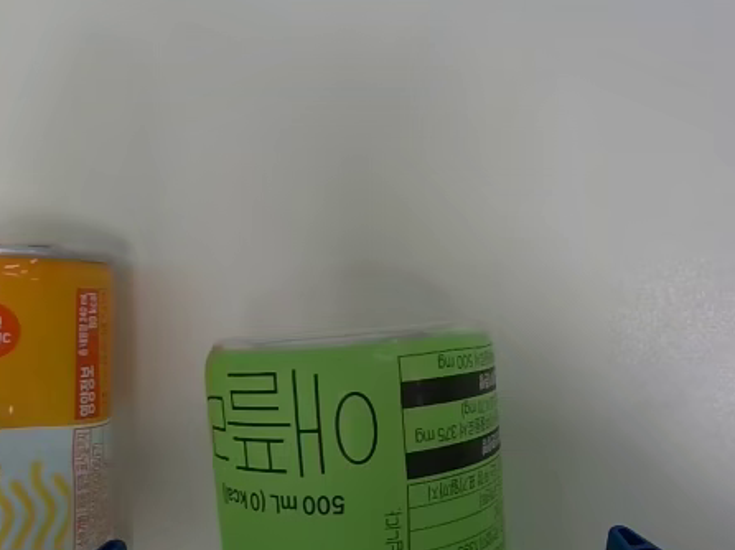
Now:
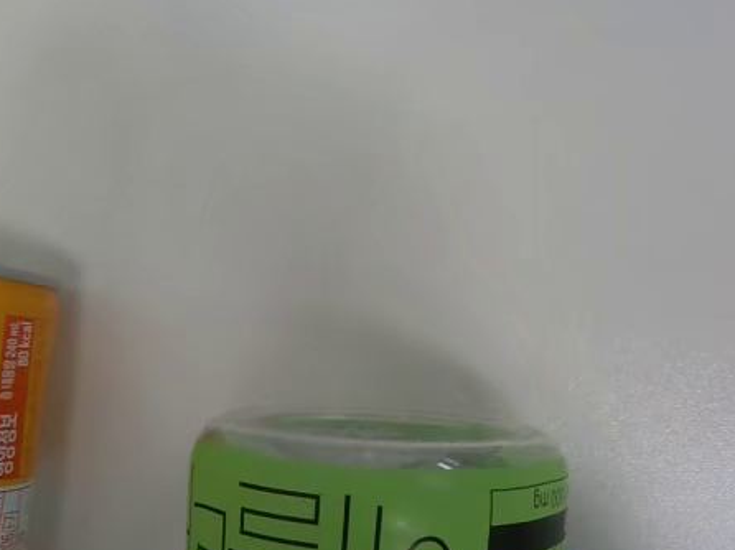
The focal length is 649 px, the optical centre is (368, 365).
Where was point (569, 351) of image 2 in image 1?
[536, 280]
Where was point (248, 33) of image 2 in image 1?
[246, 26]
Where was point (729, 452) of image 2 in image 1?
[675, 356]
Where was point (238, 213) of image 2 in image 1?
[252, 185]
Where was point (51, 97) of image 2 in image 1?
[89, 99]
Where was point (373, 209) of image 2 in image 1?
[364, 172]
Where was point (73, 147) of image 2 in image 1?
[112, 140]
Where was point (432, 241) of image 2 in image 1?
[415, 195]
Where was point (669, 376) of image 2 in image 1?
[622, 295]
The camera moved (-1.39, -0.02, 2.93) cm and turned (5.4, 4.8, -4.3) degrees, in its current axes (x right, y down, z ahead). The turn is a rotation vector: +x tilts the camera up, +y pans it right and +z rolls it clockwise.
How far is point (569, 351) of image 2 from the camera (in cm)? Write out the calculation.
In image 1: (536, 280)
Lens distortion: small
Without the rotation = (536, 280) rotated by (-5.4, -4.8, 4.3) degrees = (482, 353)
Shift in x = 482 − 569 = -87 px
Pixels from centre = 482 − 368 = 114 px
Depth = (focal length × move right − pixels from centre × move ahead) ÷ shift = (649 × (-1.39) − 114 × 2.93) ÷ (-87) = (-902.11 − 334.02) ÷ (-87) = -1236.13 ÷ (-87) = 14.2 cm
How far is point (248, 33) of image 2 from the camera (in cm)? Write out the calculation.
In image 1: (246, 26)
Lens distortion: small
Without the rotation = (246, 26) rotated by (-5.4, -4.8, 4.3) degrees = (218, 86)
Shift in y = 86 − 33 = 53 px
Pixels from centre = 86 − 365 = -279 px
Depth = (focal length × move down − pixels from centre × move ahead) ÷ shift = (649 × (-0.02) − (-279) × 2.93) ÷ 53 = (-12.98 − (-817.47)) ÷ 53 = 804.49 ÷ 53 = 15.2 cm
